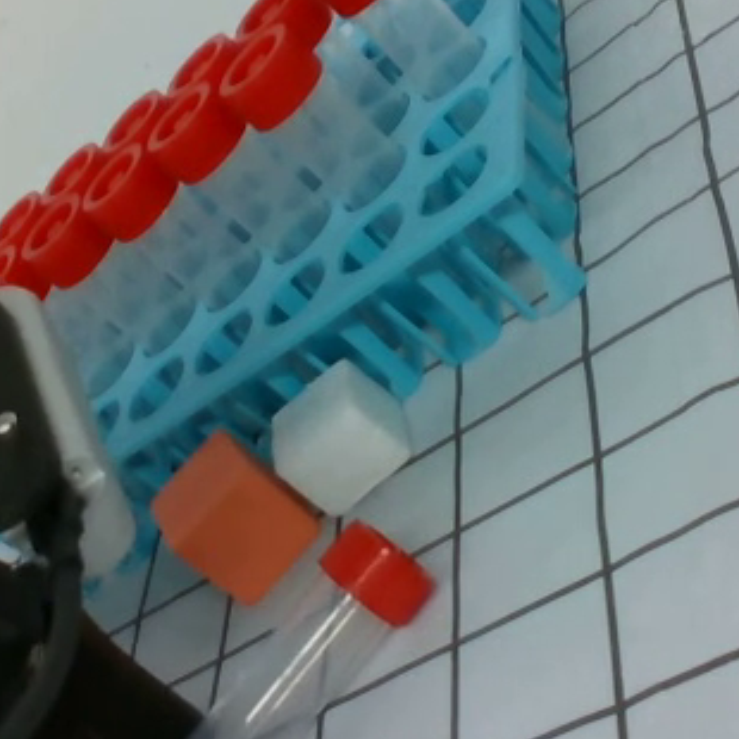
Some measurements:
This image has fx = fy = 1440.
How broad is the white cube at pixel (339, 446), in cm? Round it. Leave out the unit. 4
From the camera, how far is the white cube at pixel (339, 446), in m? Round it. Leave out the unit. 0.44
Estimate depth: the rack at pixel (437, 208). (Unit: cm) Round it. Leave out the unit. 44
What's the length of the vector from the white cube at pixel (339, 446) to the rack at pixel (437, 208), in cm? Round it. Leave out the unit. 8
